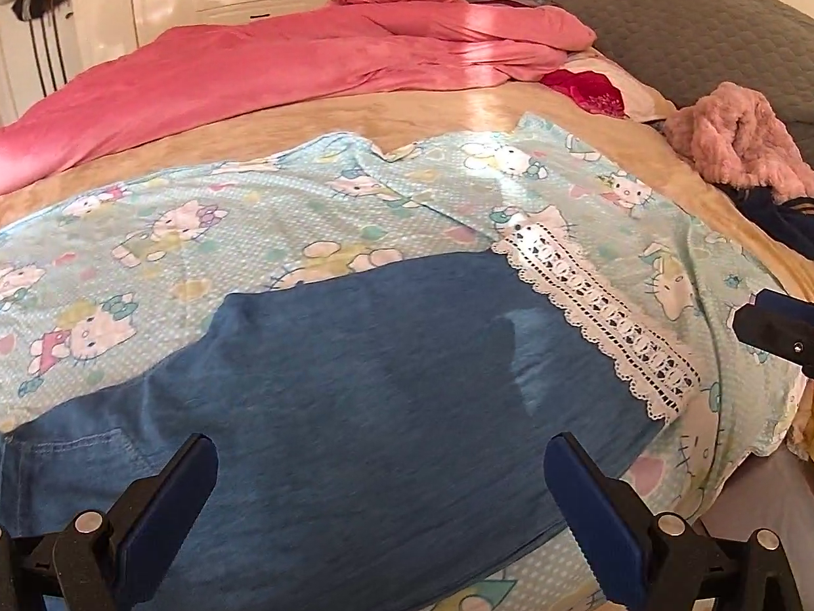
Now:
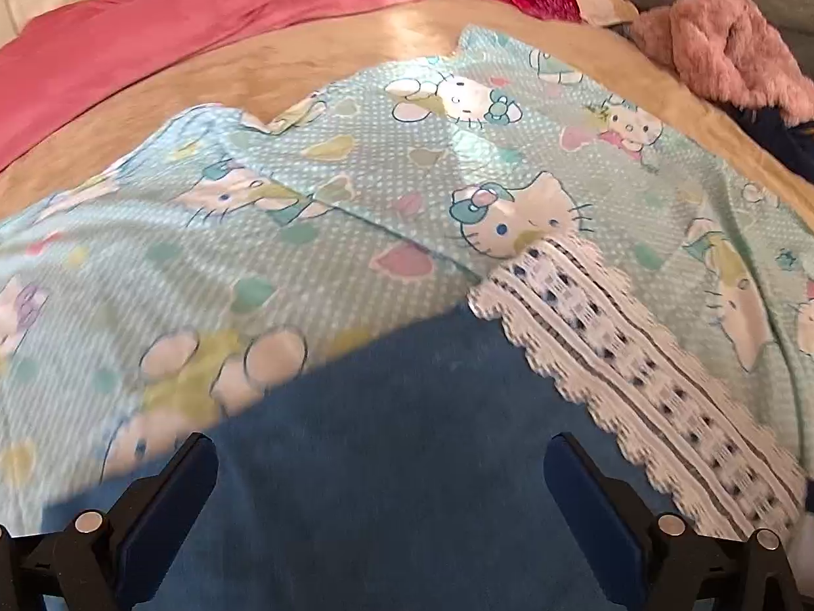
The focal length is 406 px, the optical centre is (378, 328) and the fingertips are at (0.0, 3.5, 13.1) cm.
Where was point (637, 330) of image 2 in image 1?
[584, 271]
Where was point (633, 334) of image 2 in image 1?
[581, 272]
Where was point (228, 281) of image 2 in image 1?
[359, 226]
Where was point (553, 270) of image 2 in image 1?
[538, 237]
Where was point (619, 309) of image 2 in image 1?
[573, 260]
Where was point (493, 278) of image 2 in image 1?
[506, 238]
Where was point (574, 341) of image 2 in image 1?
[545, 271]
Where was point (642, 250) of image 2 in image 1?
[605, 250]
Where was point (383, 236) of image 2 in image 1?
[450, 222]
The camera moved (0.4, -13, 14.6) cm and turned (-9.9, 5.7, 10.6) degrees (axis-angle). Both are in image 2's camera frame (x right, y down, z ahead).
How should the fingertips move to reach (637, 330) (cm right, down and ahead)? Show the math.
Same point in image 1: (584, 271)
Lens distortion: too large to triangulate
Estimated depth: about 15.8 cm
Right of the camera: about 11.8 cm
Down from the camera: about 0.1 cm
Offset = (right, down, depth) - fingertips = (11.8, 0.1, 15.8) - (0.0, 3.5, 13.1) = (11.8, -3.4, 2.7) cm
Would closing now pinch that exact spot? no
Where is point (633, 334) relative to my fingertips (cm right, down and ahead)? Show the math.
Same point in image 1: (581, 272)
Lens distortion: too large to triangulate
Estimated depth: about 15.7 cm
Right of the camera: about 11.5 cm
Down from the camera: about 0.3 cm
Offset = (right, down, depth) - fingertips = (11.5, 0.3, 15.7) - (0.0, 3.5, 13.1) = (11.5, -3.2, 2.6) cm
Would closing now pinch that exact spot? no
